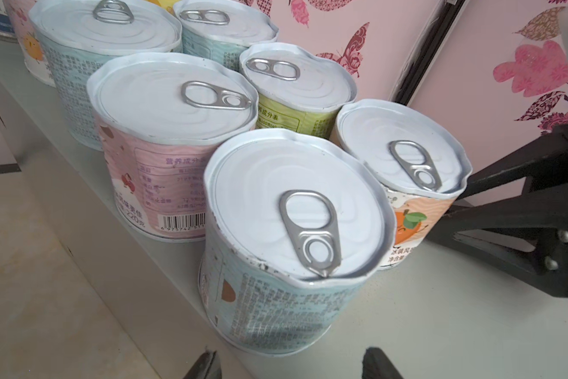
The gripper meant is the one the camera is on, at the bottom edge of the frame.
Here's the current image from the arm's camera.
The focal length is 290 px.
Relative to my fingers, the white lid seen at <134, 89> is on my left.
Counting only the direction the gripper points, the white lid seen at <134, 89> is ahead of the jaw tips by 3.0 in.
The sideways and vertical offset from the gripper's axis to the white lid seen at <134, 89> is 2.7 in left and 2.8 in up.
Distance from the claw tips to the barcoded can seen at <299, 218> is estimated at 1.8 in.
